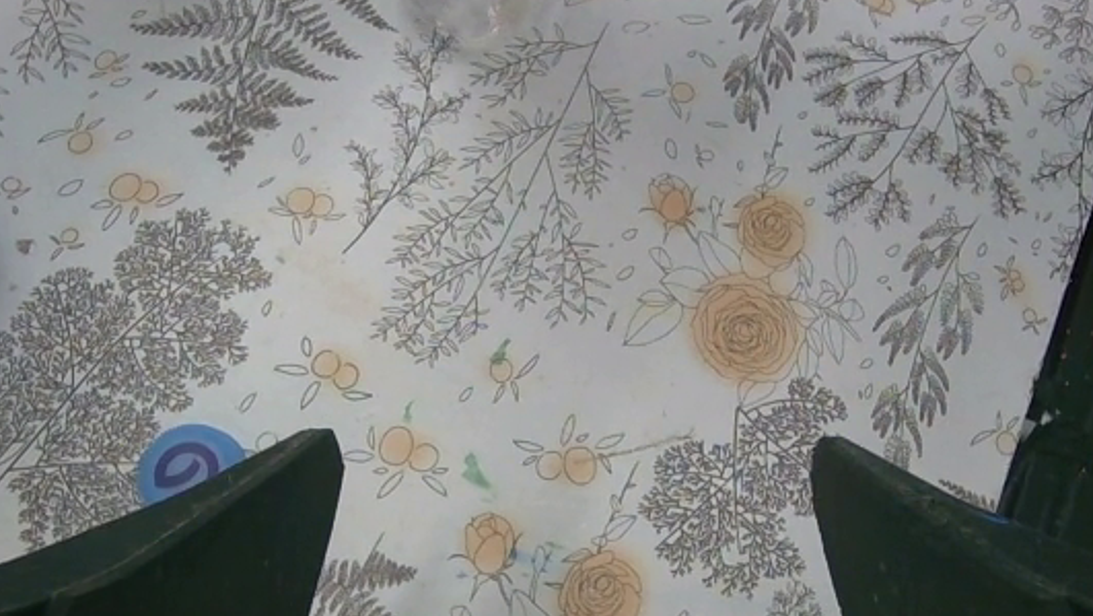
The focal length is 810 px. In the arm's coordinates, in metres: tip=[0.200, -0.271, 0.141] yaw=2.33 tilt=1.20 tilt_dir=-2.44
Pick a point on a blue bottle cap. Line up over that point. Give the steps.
Blue bottle cap: pixel (188, 452)
Where the gripper would land: (530, 525)
Offset right in the picture ≈ -0.107 m
Offset up in the picture ≈ 0.019 m
Picture right, in the arm's axes = (cos(yaw), sin(yaw)) = (cos(2.33), sin(2.33)) = (-0.688, 0.725)
Picture up, in the arm's axes = (-sin(yaw), cos(yaw)) = (-0.725, -0.688)
Move = offset right * picture right + offset up * picture up = -0.107 * (-0.688, 0.725) + 0.019 * (-0.725, -0.688) = (0.060, -0.091) m
Goal = tip + move = (0.200, -0.271) + (0.060, -0.091) = (0.260, -0.362) m
Distance to move = sqrt(0.060^2 + (-0.091)^2) = 0.109 m
Lined up before the move (within 0.02 m)? 0.109 >= 0.02, so no
